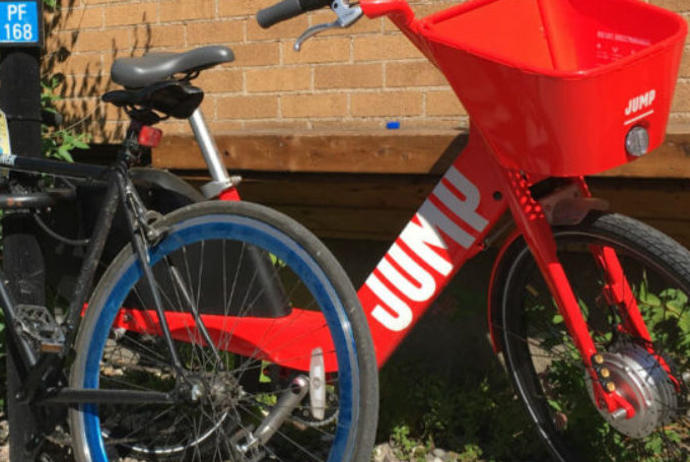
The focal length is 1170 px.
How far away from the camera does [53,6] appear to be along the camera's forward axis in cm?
458

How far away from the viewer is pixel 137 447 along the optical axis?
3.29 m

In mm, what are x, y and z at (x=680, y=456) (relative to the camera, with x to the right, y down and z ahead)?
(875, 589, 3124)

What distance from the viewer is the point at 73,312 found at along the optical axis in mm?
3092

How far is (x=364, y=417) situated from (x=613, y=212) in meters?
0.78

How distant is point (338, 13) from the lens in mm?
2823

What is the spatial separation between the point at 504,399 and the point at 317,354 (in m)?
1.03

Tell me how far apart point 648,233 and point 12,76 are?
179 centimetres

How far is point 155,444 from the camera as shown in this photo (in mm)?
3309

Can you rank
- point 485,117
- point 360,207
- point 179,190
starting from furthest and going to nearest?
point 360,207, point 179,190, point 485,117

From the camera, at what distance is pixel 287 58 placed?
413 centimetres

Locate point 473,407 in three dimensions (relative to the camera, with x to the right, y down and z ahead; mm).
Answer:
(392, 542, 3630)

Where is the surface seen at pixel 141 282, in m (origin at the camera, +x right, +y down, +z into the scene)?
(-0.53, 0.13, 3.01)

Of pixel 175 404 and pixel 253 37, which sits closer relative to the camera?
pixel 175 404

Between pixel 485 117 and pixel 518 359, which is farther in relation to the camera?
pixel 518 359

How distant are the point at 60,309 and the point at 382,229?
3.79ft

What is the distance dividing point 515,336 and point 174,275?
982 mm

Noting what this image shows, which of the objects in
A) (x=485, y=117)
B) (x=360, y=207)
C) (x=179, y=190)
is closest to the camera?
(x=485, y=117)

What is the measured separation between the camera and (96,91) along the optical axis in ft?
15.4

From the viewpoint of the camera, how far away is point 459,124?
12.3ft

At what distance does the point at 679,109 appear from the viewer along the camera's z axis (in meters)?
3.38

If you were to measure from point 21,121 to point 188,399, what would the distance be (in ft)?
3.40

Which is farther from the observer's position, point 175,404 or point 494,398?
point 494,398
